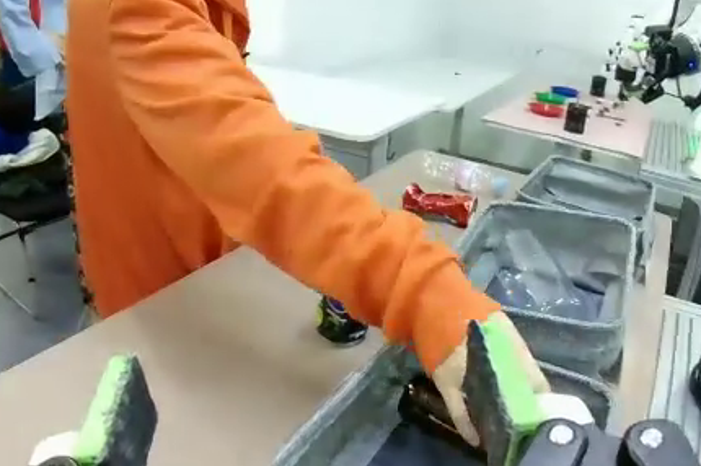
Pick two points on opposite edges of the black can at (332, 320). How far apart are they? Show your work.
Physical size: about 6.2 cm
Edge pixels: (318, 308), (358, 343)
Apparent size = sqrt((358 - 318)^2 + (343 - 308)^2) = 53 px
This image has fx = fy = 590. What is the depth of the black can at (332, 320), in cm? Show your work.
Depth = focal length * physical size / apparent size = 590 * 6.2 / 53 = 69.0 cm
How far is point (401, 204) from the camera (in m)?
0.992
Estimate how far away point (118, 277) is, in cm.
84.1
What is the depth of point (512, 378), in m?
0.112
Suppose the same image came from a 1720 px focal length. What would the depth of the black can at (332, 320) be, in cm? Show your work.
Depth = focal length * physical size / apparent size = 1720 * 6.2 / 53 = 201.2 cm
